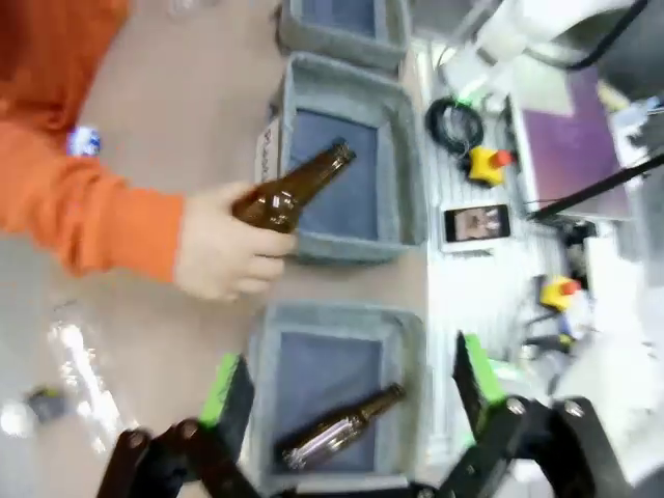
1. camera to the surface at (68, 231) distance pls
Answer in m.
approx. 0.260 metres
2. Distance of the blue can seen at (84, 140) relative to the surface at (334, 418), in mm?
approx. 516 millimetres
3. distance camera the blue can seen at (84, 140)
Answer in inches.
approx. 16.9 inches
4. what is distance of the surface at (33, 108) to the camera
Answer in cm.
approx. 45.9 centimetres
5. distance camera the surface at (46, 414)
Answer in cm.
approx. 33.7 centimetres
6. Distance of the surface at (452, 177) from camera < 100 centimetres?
yes
